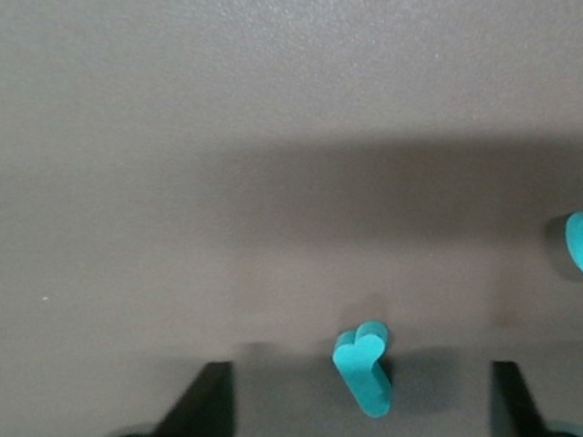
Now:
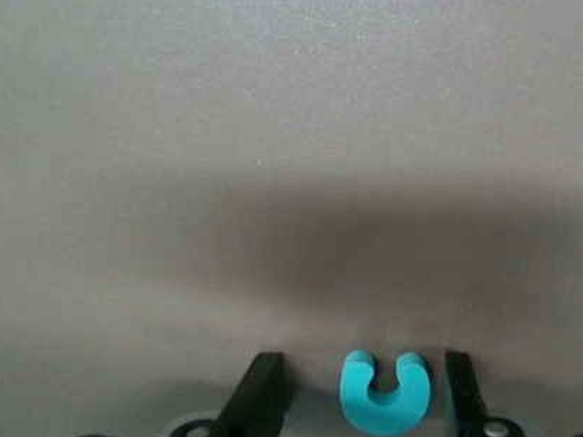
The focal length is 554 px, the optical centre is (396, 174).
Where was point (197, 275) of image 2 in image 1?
[404, 182]
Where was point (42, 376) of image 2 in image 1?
[288, 317]
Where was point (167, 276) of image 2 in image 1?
[377, 192]
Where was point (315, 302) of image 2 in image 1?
[523, 176]
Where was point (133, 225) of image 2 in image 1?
[333, 152]
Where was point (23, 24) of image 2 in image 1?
out of view
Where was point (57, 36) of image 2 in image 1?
out of view
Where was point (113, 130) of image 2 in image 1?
[291, 66]
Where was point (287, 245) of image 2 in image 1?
[482, 129]
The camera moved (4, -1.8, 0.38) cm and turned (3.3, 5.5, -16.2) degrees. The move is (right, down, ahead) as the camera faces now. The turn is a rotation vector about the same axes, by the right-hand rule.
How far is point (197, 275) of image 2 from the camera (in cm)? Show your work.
In image 1: (404, 182)
Lens distortion: small
With the camera's turn undone = (404, 182) rotated by (-3.3, -5.5, 16.2) degrees = (344, 208)
Shift in x = 344 - 197 = 147 px
Pixels from centre = 344 - 396 = -52 px
Depth = (focal length * move right - pixels from centre * move ahead) / shift = (554 * 4 - (-52) * 0.38) / 147 = (2216 - (-19.76)) / 147 = 2235.76 / 147 = 15.2 cm
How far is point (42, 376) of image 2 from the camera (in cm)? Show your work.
In image 1: (288, 317)
Lens distortion: small
With the camera's turn undone = (288, 317) rotated by (-3.3, -5.5, 16.2) degrees = (188, 310)
Shift in x = 188 - 42 = 146 px
Pixels from centre = 188 - 396 = -208 px
Depth = (focal length * move right - pixels from centre * move ahead) / shift = (554 * 4 - (-208) * 0.38) / 146 = (2216 - (-79.04)) / 146 = 2295.04 / 146 = 15.7 cm
